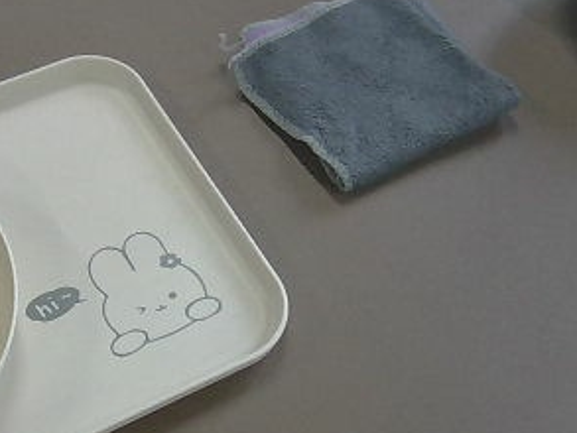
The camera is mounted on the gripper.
Q: Does the tray at (x=164, y=209) fall at a range of less than 70cm from the camera?
(A) No
(B) Yes
A: (B) Yes
Q: Has the point at (x=329, y=93) got more than 30cm of space between it and the camera?
(A) Yes
(B) No
A: (A) Yes
Q: depth of the point at (x=69, y=18)
(A) 81.3cm
(B) 39.4cm
(C) 116.8cm
(D) 56.6cm
A: (D) 56.6cm
Q: Let me know the depth of the point at (x=193, y=408).
(A) 23.4cm
(B) 13.0cm
(C) 75.7cm
(D) 42.1cm
A: (D) 42.1cm
